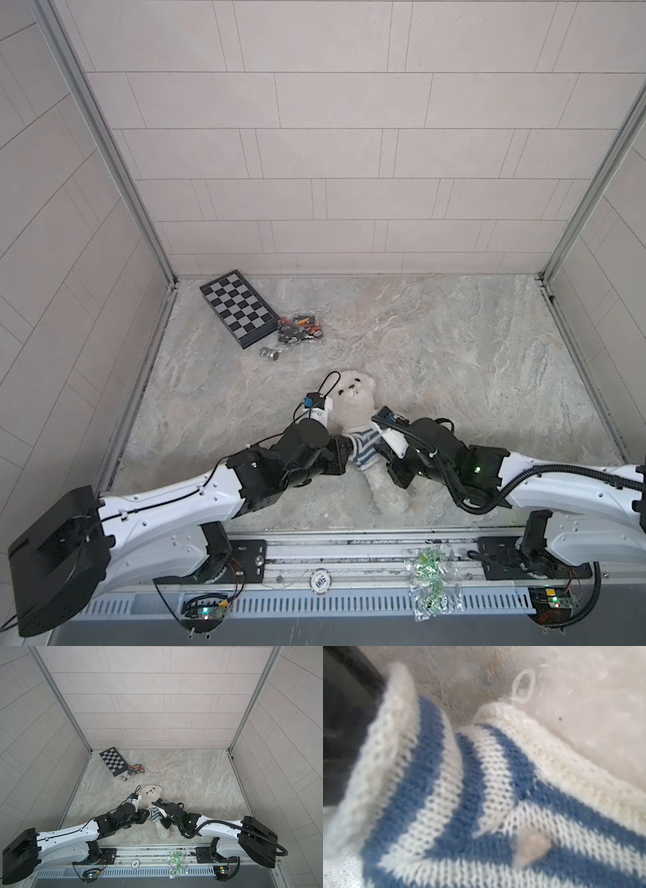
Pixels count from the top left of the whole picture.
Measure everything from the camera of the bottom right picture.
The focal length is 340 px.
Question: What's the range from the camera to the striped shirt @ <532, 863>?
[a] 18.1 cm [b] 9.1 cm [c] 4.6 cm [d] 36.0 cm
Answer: [b]

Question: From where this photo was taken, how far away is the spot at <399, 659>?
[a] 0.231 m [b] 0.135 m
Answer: [a]

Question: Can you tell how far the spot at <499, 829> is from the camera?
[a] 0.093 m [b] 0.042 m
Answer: [a]

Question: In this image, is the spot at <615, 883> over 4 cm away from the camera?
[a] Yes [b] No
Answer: [a]

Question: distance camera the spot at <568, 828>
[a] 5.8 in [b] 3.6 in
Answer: [b]

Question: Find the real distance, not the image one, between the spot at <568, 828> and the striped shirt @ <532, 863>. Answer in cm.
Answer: 1.3 cm

